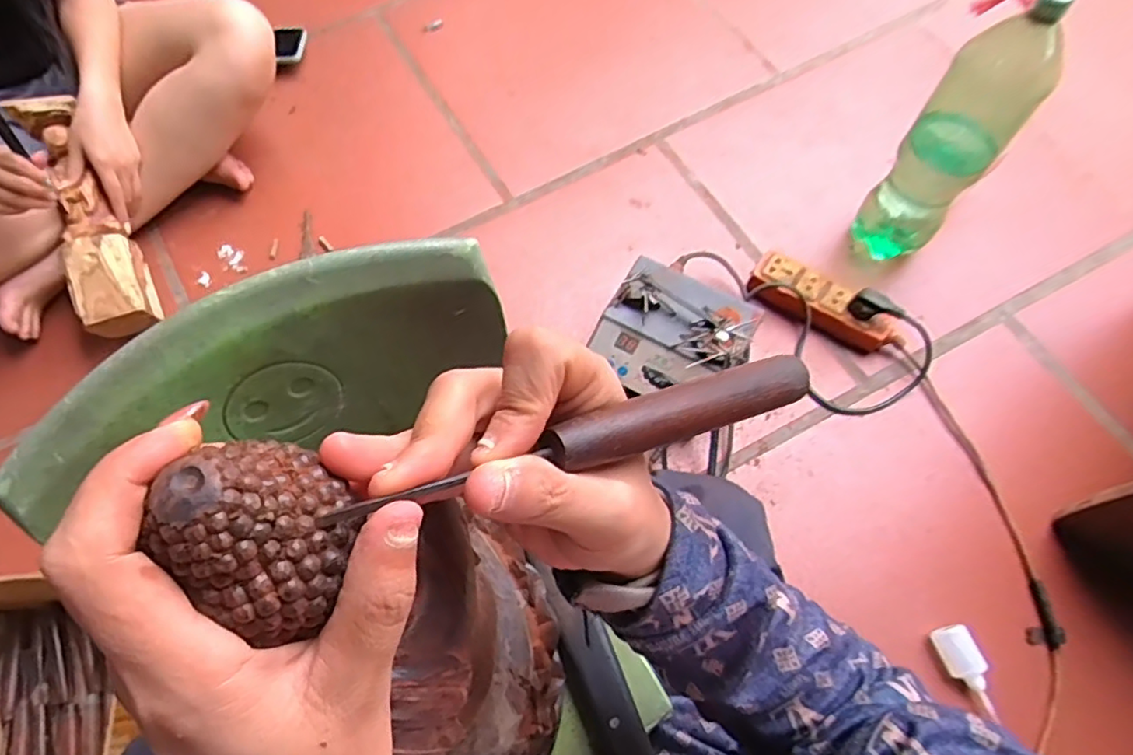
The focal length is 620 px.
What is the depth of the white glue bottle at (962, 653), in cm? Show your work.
Opposite edges: (945, 626), (981, 691)
Real size ≈ 8.3 cm
Size in the image = √((981 − 945)² + (691 − 626)²) = 74 px
Distance from the camera = focal length × real size / size in the image = 620 × 8.3 / 74 = 69.5 cm
